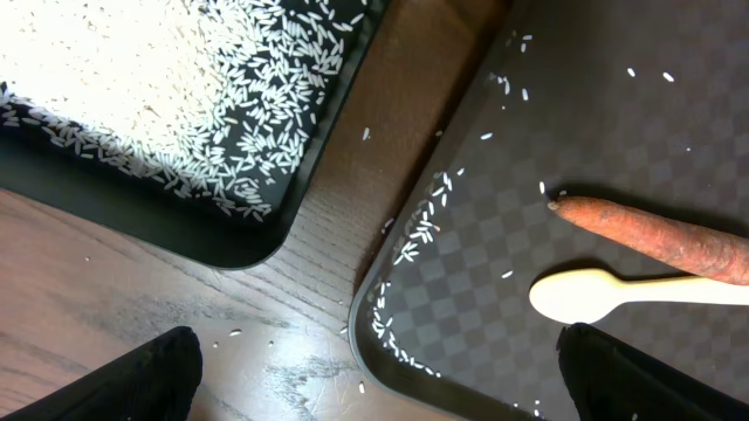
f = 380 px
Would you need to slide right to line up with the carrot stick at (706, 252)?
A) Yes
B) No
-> A
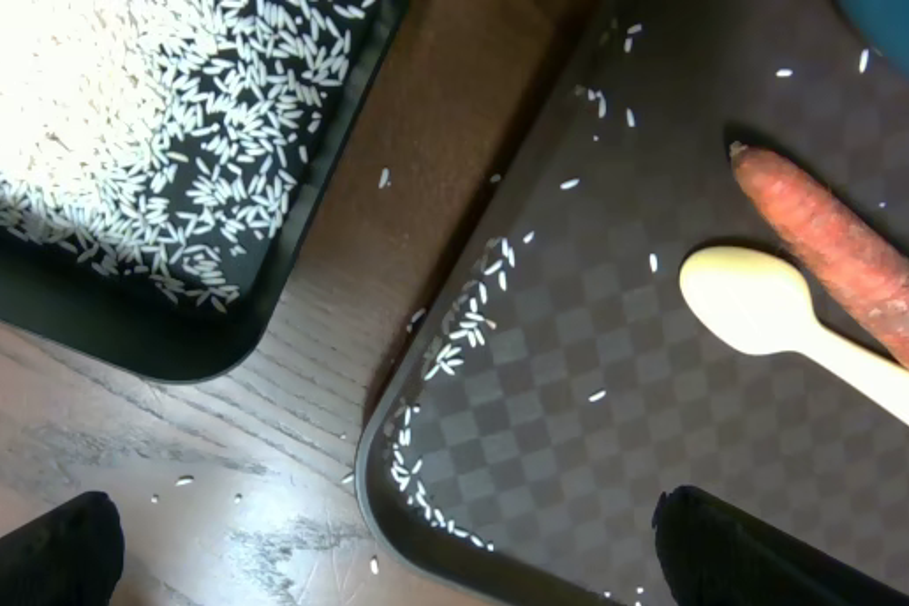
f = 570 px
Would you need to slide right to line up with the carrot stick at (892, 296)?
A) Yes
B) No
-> A
